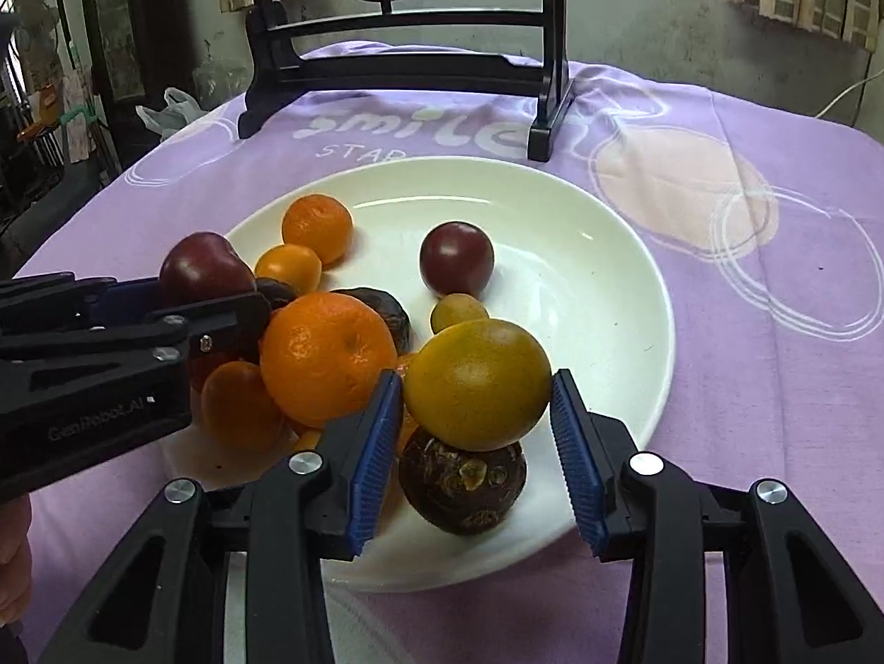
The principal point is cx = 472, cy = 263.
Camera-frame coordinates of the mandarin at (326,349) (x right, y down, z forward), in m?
(-0.045, 0.024, 0.124)
